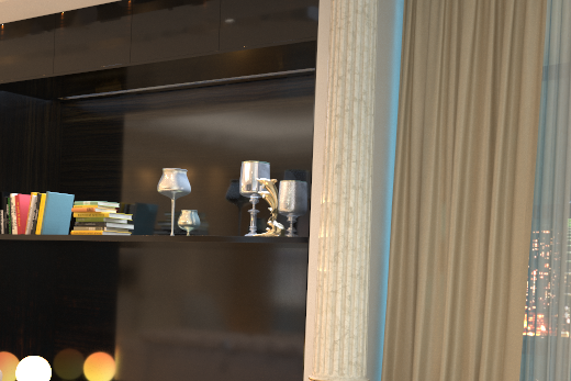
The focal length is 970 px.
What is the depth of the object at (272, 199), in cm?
480.8
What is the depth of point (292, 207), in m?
4.958
